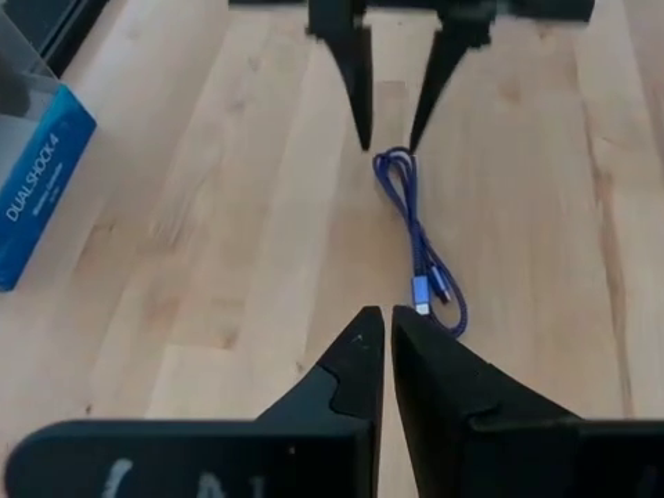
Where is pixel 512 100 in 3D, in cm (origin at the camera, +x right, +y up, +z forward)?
(14.9, 12.2, 36.5)

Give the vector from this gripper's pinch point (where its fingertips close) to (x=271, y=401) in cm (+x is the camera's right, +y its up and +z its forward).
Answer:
(-5.0, -7.4, 16.7)

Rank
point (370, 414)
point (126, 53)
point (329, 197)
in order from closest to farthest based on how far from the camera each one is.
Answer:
point (370, 414) < point (329, 197) < point (126, 53)

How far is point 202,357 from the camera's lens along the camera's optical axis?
11.65 inches

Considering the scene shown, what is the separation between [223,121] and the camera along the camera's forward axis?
0.40 metres

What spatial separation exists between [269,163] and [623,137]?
27.5cm

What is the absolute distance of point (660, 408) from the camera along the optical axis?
24.4cm

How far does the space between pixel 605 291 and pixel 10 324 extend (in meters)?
0.41

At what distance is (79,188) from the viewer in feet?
1.25

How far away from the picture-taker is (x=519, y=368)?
265mm

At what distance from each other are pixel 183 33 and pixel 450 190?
32.8 cm

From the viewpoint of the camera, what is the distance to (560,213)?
310 millimetres

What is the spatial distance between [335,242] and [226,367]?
11.2 cm

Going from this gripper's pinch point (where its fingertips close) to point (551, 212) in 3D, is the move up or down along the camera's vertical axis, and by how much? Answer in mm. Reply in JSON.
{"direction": "up", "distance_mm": 46}

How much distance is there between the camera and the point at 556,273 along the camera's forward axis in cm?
29.0

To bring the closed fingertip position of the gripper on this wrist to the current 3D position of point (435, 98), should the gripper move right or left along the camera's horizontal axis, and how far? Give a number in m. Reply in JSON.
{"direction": "right", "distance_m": 0.043}

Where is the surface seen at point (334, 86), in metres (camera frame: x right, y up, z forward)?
(0.002, 0.145, 0.400)

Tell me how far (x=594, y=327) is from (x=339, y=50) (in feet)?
0.73

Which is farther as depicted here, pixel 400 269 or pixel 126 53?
pixel 126 53

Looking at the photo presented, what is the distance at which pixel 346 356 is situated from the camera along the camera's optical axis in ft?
0.25

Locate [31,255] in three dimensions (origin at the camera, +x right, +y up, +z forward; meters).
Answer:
(-0.235, -0.005, 0.353)

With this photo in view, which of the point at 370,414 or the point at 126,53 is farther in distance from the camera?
the point at 126,53

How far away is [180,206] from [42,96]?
0.466 feet

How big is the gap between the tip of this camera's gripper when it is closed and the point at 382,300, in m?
0.19

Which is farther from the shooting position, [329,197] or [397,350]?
[329,197]

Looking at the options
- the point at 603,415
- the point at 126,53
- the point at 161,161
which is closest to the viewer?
the point at 603,415

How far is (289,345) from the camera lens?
292 millimetres
